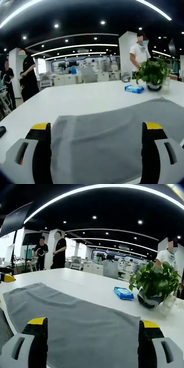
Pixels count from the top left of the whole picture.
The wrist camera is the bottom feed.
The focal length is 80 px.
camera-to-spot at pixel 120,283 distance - 945 mm.
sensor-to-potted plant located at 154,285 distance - 345 mm.
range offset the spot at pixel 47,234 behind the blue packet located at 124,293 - 3472 mm.
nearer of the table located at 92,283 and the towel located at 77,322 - The towel.
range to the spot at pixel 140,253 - 5109 mm.
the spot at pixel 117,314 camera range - 327 mm.
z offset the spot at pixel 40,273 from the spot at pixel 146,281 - 389 mm.
